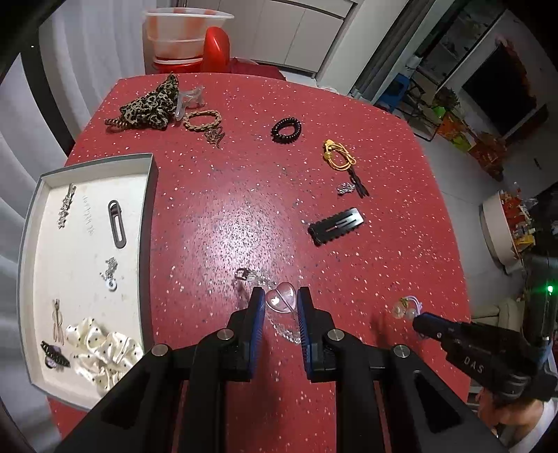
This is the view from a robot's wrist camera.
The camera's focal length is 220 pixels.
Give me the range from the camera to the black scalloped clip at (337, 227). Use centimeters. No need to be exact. 27 centimeters, roughly.
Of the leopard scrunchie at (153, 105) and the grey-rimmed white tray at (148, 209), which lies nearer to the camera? The grey-rimmed white tray, it seems.
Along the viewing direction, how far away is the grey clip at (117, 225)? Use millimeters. It's roughly 199 millimeters from the lens.
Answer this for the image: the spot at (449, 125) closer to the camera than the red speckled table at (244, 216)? No
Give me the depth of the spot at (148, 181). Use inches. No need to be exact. Looks like 8 inches.
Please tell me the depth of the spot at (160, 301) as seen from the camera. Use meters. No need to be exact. About 0.19 meters.
